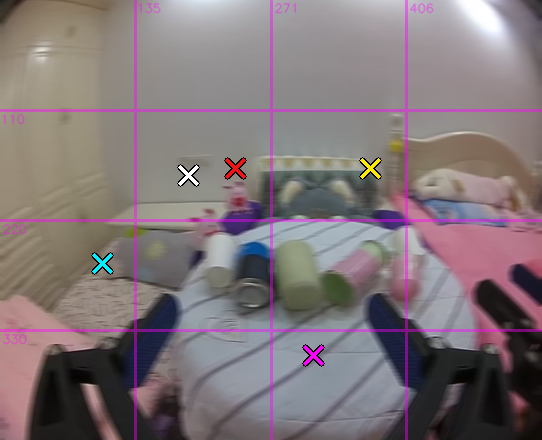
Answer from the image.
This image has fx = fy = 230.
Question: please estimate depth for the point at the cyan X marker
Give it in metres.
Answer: ~1.132m

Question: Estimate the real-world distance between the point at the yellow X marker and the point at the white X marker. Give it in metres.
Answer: ~1.179m

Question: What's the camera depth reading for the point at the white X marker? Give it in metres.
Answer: ~1.490m

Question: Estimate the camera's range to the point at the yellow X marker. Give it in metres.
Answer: ~1.176m

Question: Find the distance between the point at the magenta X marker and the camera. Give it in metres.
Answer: ~0.251m

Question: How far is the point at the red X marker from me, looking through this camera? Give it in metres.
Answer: ~1.420m

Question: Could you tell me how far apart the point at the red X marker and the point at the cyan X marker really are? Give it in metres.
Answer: ~1.081m

